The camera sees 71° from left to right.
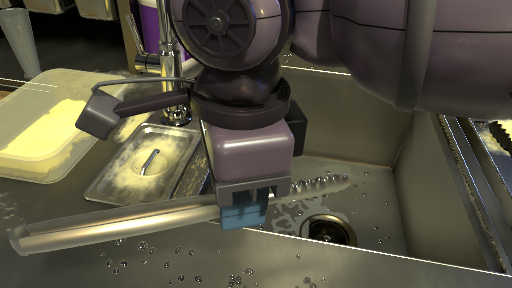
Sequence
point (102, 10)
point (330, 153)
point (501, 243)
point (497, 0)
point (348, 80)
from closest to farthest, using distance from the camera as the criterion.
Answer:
point (497, 0), point (501, 243), point (102, 10), point (348, 80), point (330, 153)

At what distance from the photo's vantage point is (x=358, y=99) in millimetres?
795

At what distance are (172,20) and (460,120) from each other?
2.125 feet

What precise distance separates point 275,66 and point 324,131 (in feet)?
2.089

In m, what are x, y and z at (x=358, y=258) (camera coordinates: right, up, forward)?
(0.114, -0.127, 0.395)

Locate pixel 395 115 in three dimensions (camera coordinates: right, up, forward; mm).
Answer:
(314, 64, 802)

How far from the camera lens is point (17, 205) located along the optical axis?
0.430 metres

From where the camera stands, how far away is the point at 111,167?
19.12 inches

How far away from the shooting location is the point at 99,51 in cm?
79.3

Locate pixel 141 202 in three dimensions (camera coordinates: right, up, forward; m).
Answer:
(-0.141, -0.072, 0.438)

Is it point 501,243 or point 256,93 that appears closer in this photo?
point 256,93

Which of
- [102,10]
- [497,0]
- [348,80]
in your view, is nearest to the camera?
[497,0]

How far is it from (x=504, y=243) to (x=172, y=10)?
1.610 feet

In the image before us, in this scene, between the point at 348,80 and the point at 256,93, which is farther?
the point at 348,80

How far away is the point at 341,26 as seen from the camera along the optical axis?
0.544ft

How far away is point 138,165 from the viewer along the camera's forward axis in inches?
20.00

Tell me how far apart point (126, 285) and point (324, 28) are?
0.312 meters

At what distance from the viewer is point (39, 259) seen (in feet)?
1.226

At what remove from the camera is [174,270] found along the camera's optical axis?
0.371 metres

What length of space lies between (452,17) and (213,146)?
0.141 meters

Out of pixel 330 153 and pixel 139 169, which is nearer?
pixel 139 169

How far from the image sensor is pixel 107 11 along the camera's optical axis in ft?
2.191

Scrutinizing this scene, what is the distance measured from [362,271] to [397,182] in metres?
0.503
